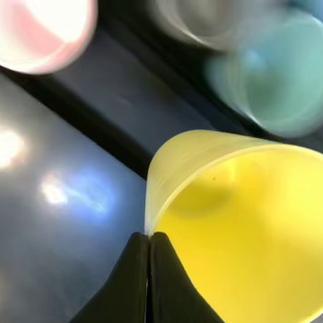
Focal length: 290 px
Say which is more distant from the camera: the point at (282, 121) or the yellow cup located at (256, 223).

The point at (282, 121).

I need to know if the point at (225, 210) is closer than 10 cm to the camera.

No.

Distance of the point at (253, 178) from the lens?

16.5 cm.

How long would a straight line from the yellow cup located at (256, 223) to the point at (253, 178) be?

2.5 cm.

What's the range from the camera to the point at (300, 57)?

27.7 cm.

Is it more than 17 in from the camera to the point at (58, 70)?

No.

